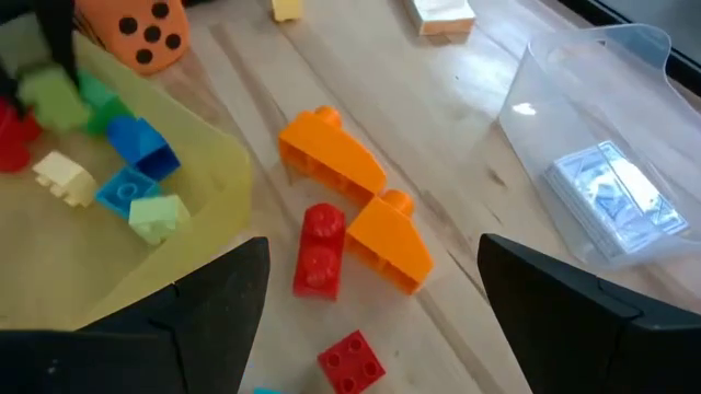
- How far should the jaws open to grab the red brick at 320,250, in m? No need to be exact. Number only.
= 0.03
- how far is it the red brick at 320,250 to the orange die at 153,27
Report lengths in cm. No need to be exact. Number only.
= 27
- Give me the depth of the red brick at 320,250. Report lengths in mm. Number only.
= 236
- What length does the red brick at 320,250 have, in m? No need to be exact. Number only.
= 0.06
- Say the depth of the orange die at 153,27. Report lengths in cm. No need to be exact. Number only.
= 33
